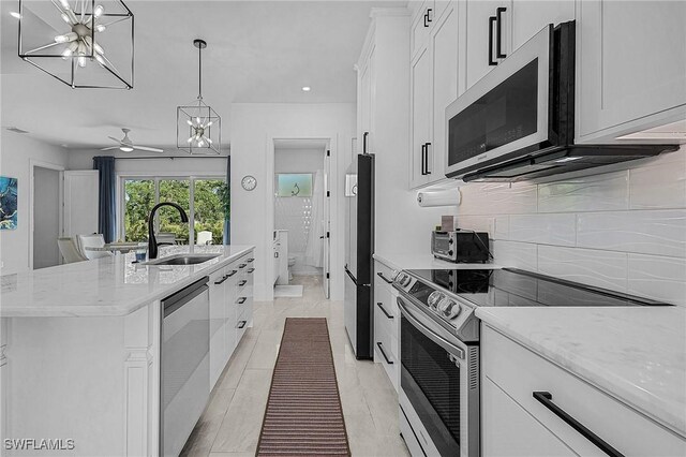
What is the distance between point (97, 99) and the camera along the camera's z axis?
18.2 ft

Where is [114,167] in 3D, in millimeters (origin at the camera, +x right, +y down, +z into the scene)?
(-5116, -1354, 8969)

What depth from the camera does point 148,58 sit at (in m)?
4.13

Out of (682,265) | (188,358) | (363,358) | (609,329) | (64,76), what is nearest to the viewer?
(609,329)

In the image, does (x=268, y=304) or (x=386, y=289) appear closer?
(x=386, y=289)

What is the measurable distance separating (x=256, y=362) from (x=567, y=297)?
2422 mm

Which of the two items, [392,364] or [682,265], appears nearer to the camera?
[682,265]

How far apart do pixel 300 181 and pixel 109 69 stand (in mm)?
6334

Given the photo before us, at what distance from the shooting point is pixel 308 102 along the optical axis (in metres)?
5.65

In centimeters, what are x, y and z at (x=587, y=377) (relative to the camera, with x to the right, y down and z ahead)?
(42, 25, 68)

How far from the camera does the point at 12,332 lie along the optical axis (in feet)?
4.39

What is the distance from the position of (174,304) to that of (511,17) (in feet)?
5.69

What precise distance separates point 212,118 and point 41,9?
3.24 m

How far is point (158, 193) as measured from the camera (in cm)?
935

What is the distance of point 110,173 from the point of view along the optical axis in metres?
8.90

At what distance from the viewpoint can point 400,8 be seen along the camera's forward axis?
3.14 meters

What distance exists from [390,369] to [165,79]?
4.25 meters

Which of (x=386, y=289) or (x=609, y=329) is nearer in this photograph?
(x=609, y=329)

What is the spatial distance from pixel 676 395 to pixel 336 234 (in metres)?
5.16

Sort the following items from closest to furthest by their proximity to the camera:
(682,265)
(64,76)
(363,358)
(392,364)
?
(682,265) → (392,364) → (363,358) → (64,76)

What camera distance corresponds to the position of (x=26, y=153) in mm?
7703

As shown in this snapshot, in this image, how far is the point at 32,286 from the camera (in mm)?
1478

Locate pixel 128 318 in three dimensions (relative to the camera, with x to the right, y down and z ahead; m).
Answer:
(-0.73, 0.30, 1.36)
